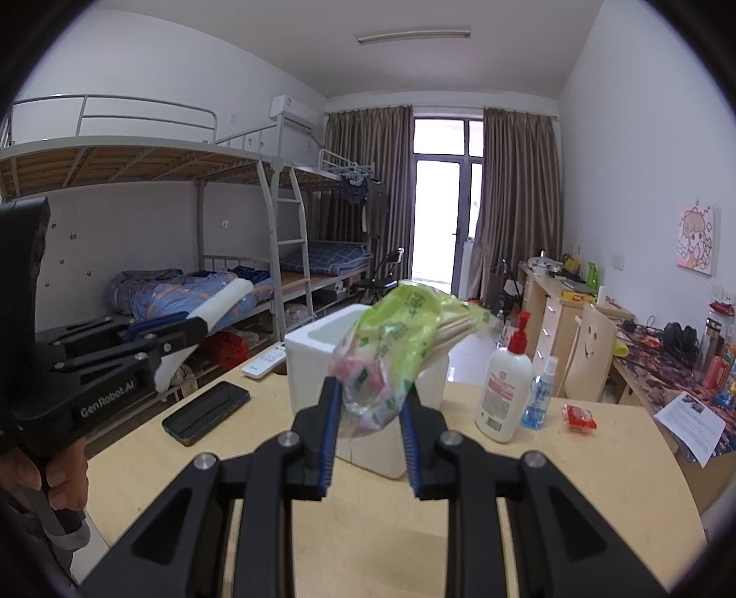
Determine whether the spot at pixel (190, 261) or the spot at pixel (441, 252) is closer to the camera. The spot at pixel (190, 261)
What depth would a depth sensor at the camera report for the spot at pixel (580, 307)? 1.27 m
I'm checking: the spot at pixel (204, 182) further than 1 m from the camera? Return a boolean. True
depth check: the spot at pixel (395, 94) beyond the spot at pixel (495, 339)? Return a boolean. True
